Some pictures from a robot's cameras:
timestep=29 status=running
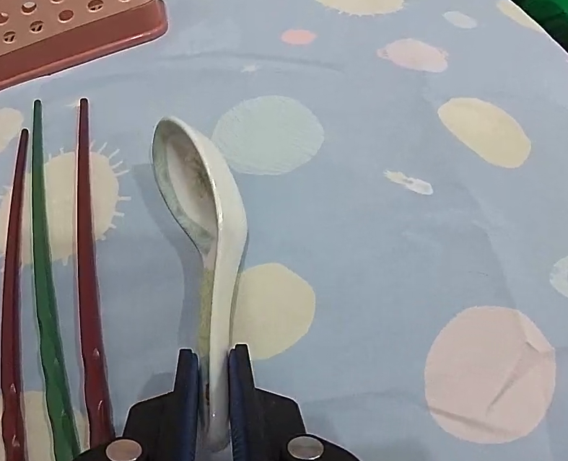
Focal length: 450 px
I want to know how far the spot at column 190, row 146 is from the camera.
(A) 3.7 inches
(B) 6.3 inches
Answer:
B
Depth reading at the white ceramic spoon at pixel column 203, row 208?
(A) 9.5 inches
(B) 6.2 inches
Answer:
B
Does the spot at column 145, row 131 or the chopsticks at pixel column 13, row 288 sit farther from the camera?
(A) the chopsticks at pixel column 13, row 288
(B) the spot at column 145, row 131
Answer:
B
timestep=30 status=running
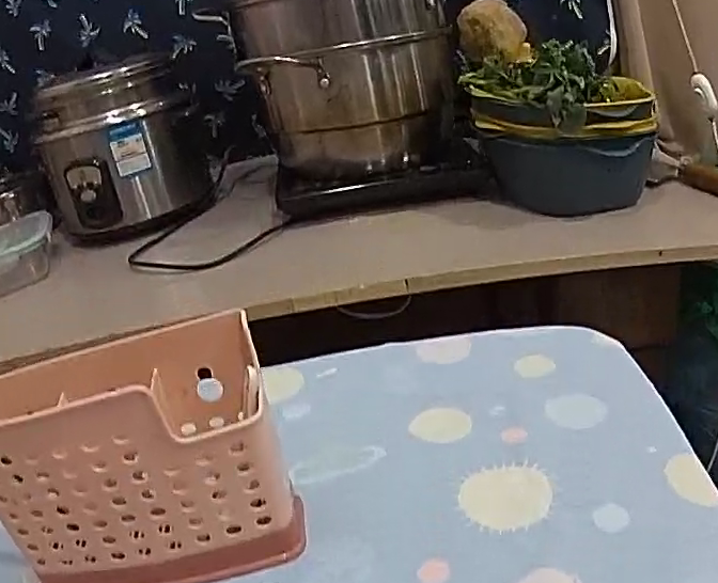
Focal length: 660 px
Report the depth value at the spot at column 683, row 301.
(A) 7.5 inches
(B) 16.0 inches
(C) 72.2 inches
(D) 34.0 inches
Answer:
D
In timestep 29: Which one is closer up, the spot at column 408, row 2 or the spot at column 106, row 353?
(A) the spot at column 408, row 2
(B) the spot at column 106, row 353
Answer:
B
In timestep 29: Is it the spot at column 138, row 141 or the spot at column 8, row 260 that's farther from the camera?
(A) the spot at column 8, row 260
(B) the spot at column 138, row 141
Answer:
B
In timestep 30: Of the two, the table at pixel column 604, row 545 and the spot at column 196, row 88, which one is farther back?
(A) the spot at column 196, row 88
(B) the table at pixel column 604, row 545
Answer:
A
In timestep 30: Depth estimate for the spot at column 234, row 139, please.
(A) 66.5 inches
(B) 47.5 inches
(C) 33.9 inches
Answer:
B
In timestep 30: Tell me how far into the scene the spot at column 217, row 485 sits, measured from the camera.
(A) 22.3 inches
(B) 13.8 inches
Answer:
B
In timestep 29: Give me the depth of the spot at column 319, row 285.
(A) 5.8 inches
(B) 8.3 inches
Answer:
A
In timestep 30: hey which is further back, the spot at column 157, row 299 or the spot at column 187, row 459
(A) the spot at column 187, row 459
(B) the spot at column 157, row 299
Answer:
B
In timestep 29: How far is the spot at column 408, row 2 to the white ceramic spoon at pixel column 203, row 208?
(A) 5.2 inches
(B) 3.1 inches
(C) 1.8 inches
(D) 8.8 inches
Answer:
D
